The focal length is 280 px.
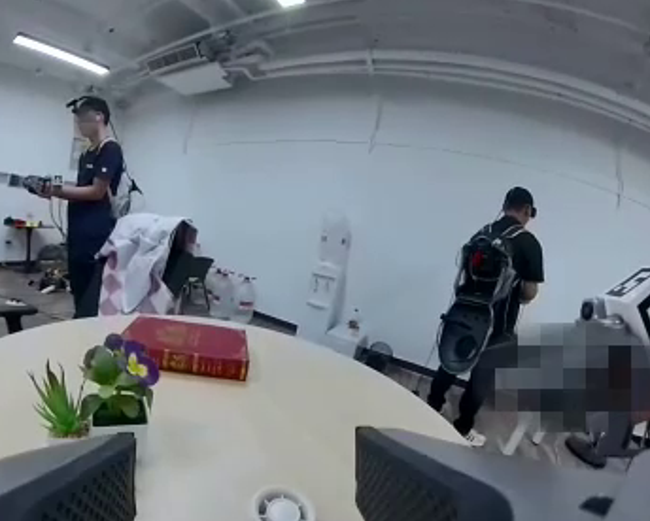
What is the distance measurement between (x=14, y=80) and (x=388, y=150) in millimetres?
5090

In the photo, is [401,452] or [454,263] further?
[454,263]

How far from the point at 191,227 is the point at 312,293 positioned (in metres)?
1.885

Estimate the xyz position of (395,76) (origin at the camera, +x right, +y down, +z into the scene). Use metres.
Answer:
(0.828, -1.949, 2.900)

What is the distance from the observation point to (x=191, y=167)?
3592 millimetres

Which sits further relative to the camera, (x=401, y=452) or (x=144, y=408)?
(x=144, y=408)

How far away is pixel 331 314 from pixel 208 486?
2.585 meters

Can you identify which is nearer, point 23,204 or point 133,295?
point 133,295

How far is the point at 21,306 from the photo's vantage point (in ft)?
2.226

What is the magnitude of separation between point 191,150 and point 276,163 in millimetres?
1402

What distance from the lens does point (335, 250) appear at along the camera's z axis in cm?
286.5

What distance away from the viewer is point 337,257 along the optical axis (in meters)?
2.863

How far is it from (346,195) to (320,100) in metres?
1.169

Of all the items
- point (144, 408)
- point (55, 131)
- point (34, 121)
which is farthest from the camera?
point (55, 131)

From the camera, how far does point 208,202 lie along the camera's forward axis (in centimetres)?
347.0

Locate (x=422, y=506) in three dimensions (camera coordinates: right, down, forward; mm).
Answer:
(27, 57, 56)

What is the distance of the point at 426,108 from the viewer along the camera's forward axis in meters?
2.821

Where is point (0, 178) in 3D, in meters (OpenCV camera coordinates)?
(-4.377, -1.376, 2.331)

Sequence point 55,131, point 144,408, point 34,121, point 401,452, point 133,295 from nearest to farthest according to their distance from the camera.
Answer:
point 401,452 → point 144,408 → point 133,295 → point 34,121 → point 55,131

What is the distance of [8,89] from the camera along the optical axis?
214.2cm

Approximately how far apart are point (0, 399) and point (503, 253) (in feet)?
6.859

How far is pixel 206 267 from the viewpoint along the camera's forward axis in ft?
9.987

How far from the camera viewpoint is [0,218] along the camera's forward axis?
7.917 feet
